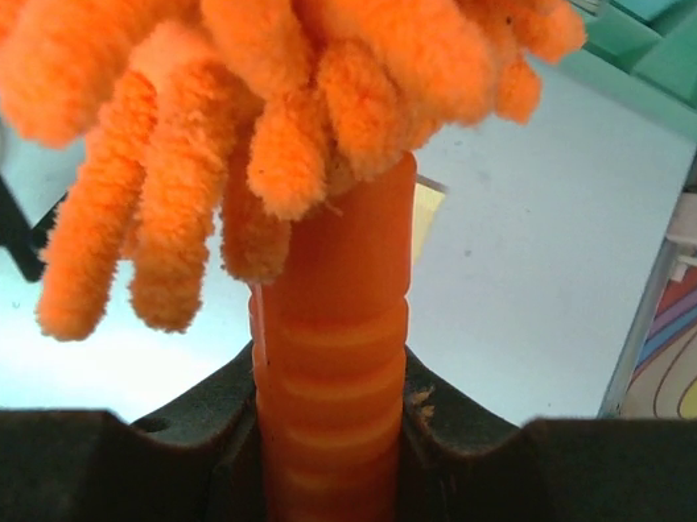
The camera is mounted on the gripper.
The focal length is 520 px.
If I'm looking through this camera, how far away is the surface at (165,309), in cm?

6.0 centimetres

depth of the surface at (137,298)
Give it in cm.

6.0 centimetres

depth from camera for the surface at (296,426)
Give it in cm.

8.2 centimetres

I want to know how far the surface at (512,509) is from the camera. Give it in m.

0.039 metres

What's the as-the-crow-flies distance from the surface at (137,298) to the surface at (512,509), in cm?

4.5 centimetres

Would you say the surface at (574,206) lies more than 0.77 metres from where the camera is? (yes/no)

no

